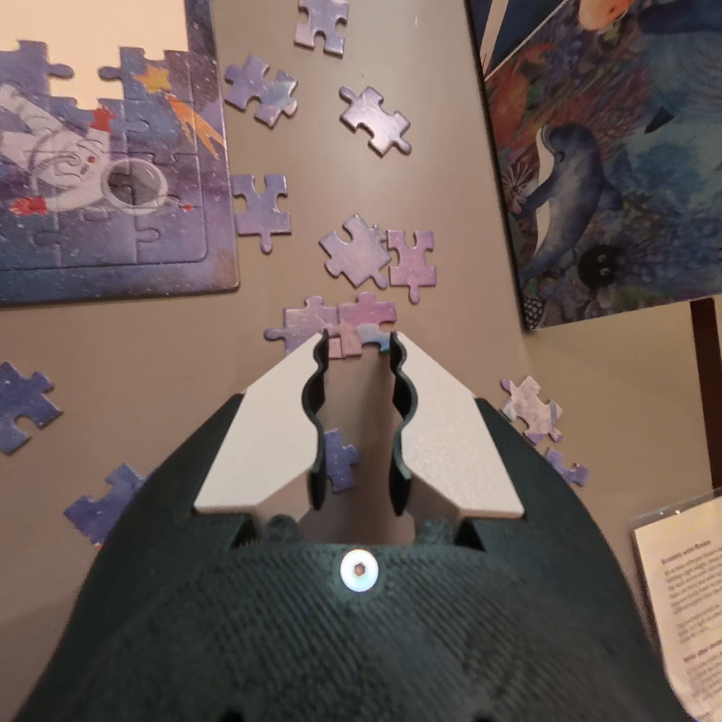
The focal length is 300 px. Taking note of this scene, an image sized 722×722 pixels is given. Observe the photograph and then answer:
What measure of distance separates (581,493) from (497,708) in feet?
0.610

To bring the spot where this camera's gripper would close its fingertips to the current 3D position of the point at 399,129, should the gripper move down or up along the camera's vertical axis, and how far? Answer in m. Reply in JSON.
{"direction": "up", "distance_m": 0.118}

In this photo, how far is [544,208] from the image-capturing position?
162 mm

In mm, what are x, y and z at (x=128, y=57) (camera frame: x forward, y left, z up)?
(149, 115, 150)

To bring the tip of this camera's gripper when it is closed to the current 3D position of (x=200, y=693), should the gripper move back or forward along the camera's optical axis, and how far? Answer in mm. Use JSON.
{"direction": "back", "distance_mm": 114}

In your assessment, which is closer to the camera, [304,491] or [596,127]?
[304,491]

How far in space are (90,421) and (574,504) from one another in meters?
0.184

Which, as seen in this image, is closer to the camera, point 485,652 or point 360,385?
point 485,652

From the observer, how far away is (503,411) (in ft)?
0.571

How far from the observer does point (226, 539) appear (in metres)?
0.058

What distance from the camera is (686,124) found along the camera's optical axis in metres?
0.117

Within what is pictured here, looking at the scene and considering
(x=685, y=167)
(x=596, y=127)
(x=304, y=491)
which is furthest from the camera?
(x=596, y=127)

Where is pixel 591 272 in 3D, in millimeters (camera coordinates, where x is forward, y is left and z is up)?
(147, -112, 43)

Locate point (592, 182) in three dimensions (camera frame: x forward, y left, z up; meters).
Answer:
(0.144, -0.110, 0.085)

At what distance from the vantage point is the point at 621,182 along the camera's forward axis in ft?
0.442

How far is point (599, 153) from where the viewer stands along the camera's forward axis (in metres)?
0.140

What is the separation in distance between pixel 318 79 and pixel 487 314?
6.35 inches

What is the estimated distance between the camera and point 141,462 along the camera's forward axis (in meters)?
0.141

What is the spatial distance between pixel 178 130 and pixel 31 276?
98mm

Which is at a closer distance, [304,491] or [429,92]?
[304,491]

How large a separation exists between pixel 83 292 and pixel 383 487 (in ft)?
0.568

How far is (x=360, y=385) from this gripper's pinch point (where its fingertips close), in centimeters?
2.9

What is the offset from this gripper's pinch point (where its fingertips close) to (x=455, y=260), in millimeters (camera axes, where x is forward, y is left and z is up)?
(23, -55, 44)

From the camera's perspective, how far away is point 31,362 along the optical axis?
0.136 meters

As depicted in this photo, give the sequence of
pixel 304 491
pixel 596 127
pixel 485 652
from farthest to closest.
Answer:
pixel 596 127
pixel 304 491
pixel 485 652

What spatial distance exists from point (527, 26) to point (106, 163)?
224mm

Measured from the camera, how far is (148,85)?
0.151 m
